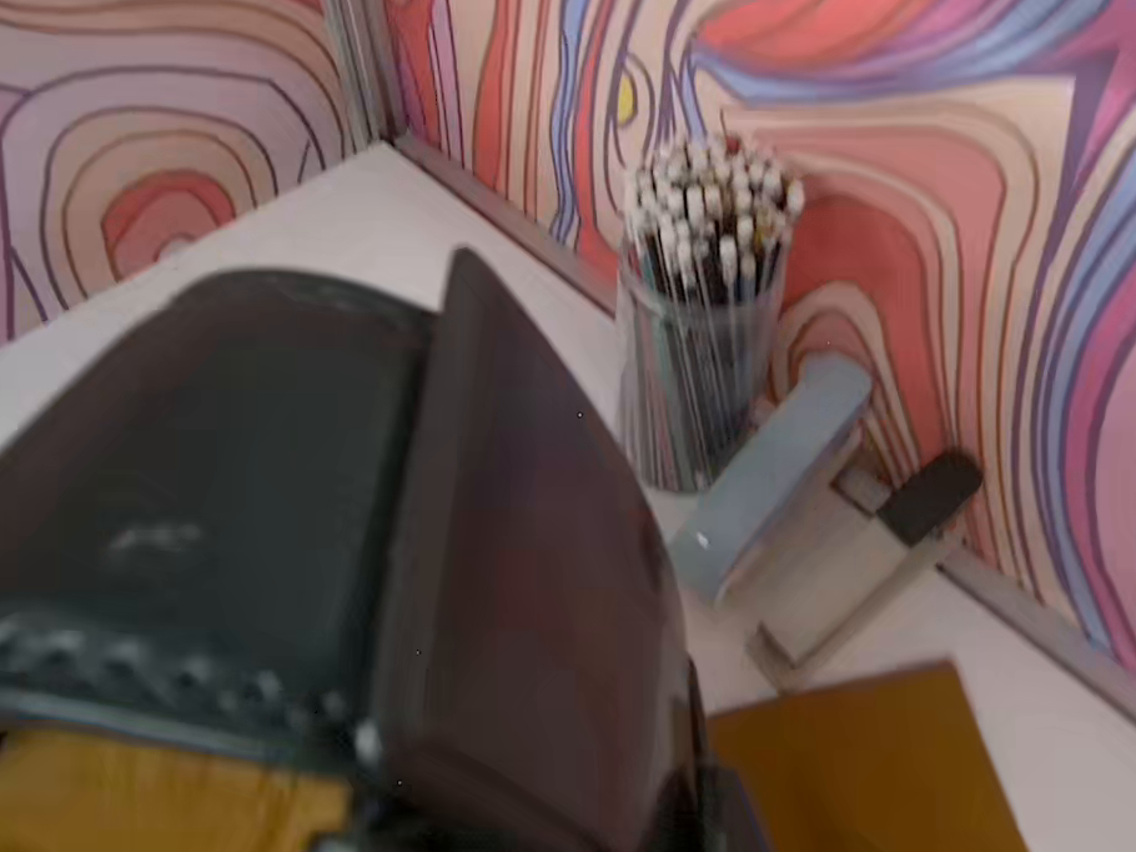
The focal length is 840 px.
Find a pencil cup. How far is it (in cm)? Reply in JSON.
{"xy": [692, 347], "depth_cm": 42.1}
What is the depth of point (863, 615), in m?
0.444
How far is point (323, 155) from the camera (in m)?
0.707
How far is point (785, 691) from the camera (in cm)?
43.4
